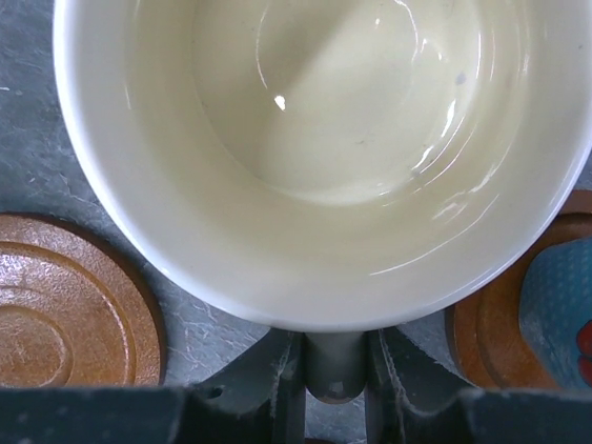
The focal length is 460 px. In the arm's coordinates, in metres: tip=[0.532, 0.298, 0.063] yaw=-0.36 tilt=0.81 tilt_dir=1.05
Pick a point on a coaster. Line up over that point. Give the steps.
Coaster: pixel (494, 358)
Going straight down, the gripper lands at: (321, 283)
Gap right in the picture ≈ 0.076 m
Gap up in the picture ≈ -0.033 m
Picture right, in the arm's axes = (cos(yaw), sin(yaw)) = (cos(-0.36), sin(-0.36)) = (0.936, -0.352)
Picture up, in the arm's axes = (-sin(yaw), cos(yaw)) = (0.352, 0.936)
Move = gap right × picture right + gap up × picture up = 0.076 × (0.936, -0.352) + (-0.033) × (0.352, 0.936) = (0.060, -0.058) m
New position = tip + move = (0.532, 0.298) + (0.060, -0.058) = (0.592, 0.240) m
Distance to move = √(0.060² + (-0.058)²) = 0.083 m
Lined up before the move (within 0.02 m)? 0.083 ≥ 0.02, so no
